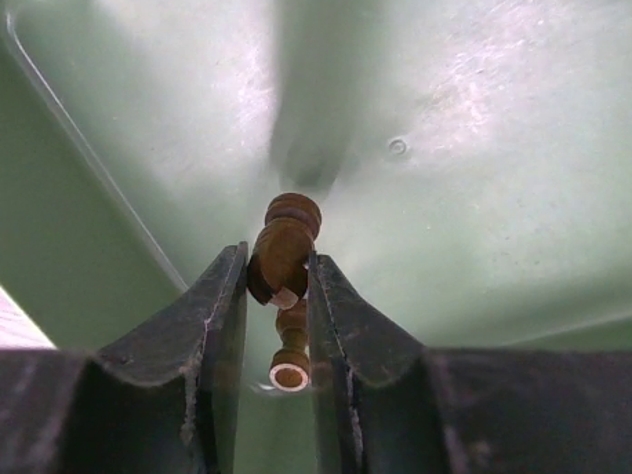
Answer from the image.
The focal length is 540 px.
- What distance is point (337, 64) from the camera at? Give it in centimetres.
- 15.2 cm
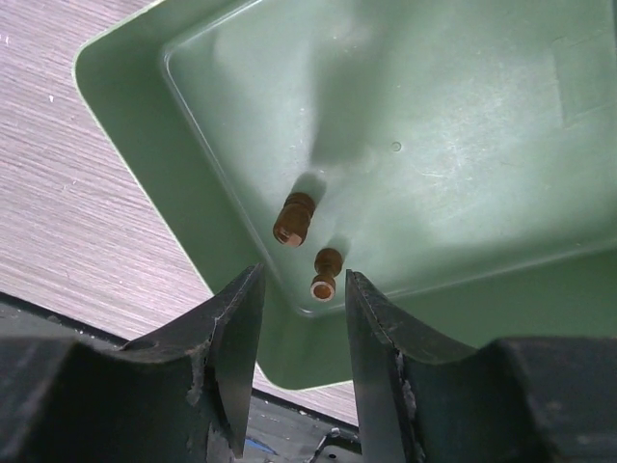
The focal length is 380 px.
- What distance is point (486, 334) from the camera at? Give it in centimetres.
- 18.1 cm
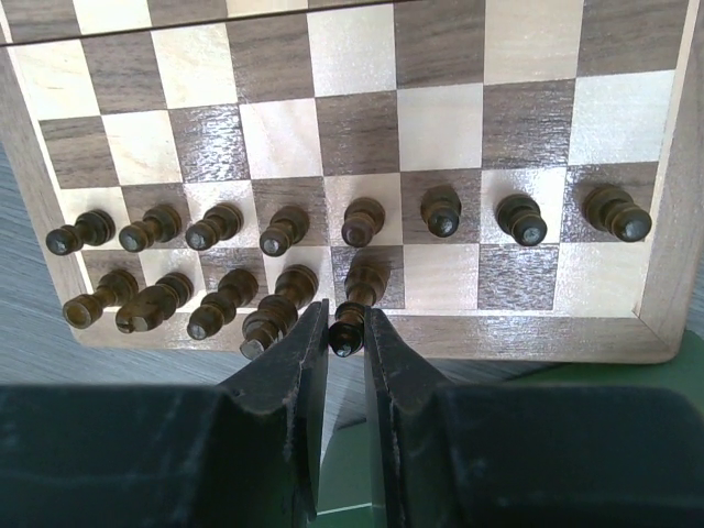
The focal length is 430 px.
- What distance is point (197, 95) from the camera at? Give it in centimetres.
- 16.7 cm
